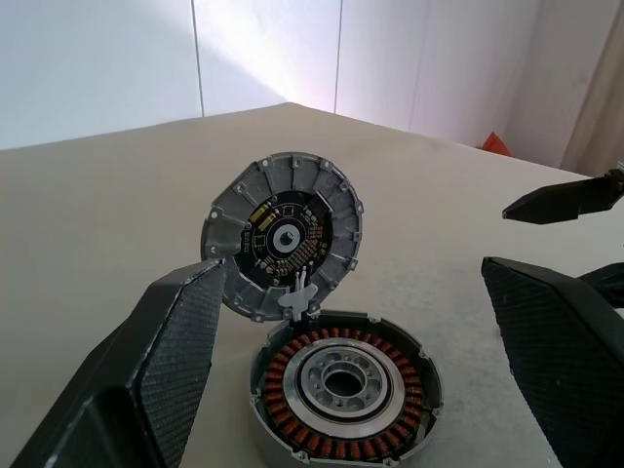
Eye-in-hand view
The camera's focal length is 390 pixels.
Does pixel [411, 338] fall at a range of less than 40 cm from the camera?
Yes.
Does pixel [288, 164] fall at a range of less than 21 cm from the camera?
Yes.
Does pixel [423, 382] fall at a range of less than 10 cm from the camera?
No.
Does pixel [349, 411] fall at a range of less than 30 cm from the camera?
Yes.
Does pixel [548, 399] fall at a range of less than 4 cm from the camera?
No.
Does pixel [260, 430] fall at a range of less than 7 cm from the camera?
No.
